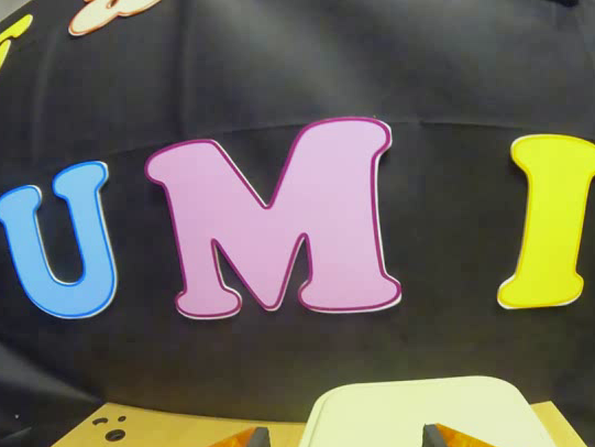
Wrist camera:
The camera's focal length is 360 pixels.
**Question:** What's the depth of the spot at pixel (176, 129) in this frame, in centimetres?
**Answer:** Approx. 48.8 centimetres.

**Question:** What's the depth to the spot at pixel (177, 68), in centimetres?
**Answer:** Approx. 48.0 centimetres.

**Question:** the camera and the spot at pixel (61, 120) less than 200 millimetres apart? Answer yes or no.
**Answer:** No.

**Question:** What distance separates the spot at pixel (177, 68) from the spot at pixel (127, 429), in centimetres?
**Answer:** Approx. 85.3 centimetres.

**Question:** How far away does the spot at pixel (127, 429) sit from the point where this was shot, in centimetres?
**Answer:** Approx. 63.1 centimetres.

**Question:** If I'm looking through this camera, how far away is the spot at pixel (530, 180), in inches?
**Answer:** Approx. 16.0 inches.

